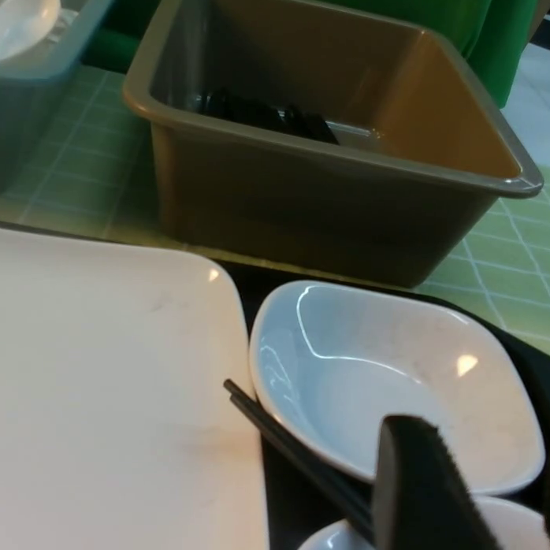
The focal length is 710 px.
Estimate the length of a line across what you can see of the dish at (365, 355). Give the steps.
Physical size: about 12.6 cm
Opposite edges: (250, 364), (536, 418)
Apparent size = sqrt((536 - 250)^2 + (418 - 364)^2) = 291 px
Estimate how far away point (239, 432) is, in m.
0.305
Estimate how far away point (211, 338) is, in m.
0.349
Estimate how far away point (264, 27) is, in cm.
59.6
